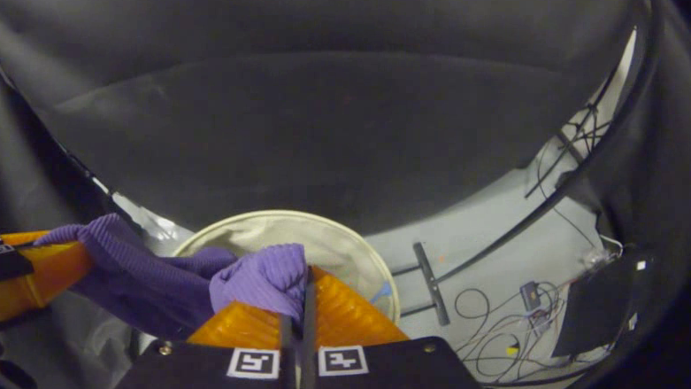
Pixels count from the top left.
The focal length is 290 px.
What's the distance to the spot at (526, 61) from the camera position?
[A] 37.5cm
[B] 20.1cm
A
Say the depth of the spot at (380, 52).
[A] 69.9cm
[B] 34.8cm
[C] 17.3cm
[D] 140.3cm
B
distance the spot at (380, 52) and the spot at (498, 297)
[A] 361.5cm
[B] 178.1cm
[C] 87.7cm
C
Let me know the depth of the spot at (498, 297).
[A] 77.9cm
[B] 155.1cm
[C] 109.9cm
A
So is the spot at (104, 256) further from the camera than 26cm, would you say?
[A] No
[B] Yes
A
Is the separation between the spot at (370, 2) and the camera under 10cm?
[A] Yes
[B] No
B
